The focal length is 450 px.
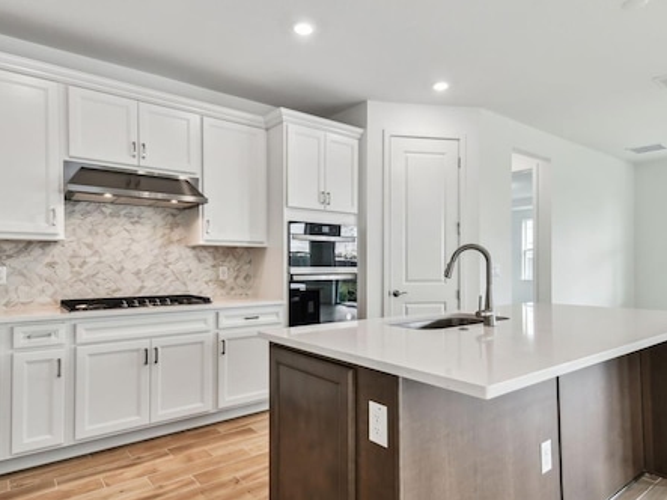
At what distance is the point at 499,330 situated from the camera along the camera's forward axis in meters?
1.98

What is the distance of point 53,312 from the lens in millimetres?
2695

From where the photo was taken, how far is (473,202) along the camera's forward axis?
4365 mm

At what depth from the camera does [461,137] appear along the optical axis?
4377 millimetres

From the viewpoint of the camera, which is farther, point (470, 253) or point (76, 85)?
point (470, 253)

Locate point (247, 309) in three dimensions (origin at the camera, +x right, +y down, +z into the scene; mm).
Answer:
(-655, 461, 3440)

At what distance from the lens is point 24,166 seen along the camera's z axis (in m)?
2.78

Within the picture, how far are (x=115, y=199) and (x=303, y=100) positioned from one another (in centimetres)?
189

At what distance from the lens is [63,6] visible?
2654 mm

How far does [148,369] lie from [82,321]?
1.70ft

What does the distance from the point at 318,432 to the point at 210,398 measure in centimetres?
185

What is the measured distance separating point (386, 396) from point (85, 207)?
9.22 feet

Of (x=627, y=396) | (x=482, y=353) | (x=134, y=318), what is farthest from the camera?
(x=134, y=318)

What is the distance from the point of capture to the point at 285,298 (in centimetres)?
363

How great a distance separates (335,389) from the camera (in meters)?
1.53

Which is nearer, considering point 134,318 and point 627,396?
point 627,396

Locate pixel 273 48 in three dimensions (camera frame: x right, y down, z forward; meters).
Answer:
(-0.42, -1.38, 3.20)

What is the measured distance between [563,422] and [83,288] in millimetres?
3111

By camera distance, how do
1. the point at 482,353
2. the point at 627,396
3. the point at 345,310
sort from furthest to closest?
the point at 345,310
the point at 627,396
the point at 482,353

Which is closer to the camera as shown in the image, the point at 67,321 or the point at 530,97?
the point at 67,321

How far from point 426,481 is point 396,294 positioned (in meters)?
2.80

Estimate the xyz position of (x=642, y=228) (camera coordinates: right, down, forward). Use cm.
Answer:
(460, -31, 675)

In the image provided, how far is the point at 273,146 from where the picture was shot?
381 centimetres
